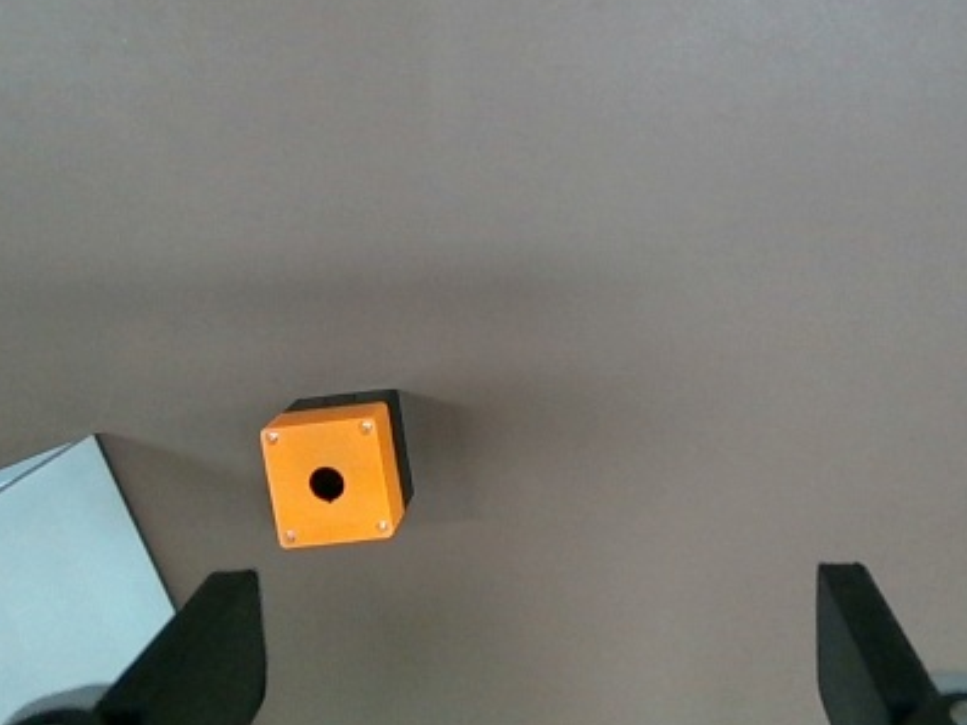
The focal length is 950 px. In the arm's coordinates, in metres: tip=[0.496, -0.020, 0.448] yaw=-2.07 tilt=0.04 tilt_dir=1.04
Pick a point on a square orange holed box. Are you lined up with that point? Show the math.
Square orange holed box: pixel (334, 453)
Where the gripper would land: (609, 248)
Error right in the image ≈ -0.168 m
Error up in the image ≈ -0.116 m
Image right, in the arm's axes = (cos(yaw), sin(yaw)) = (cos(-2.07), sin(-2.07)) = (-0.479, -0.878)
Image up, in the arm's axes = (-sin(yaw), cos(yaw)) = (0.878, -0.479)
Move = error right · image right + error up · image up = -0.168 · (-0.479, -0.878) + (-0.116) · (0.878, -0.479) = (-0.021, 0.203) m
Target = tip + move = (0.496, -0.020) + (-0.021, 0.203) = (0.475, 0.183) m
Length of the move = √((-0.021)² + 0.203²) = 0.204 m
Lined up (within 0.02 m)? 0.204 ≥ 0.02, so no
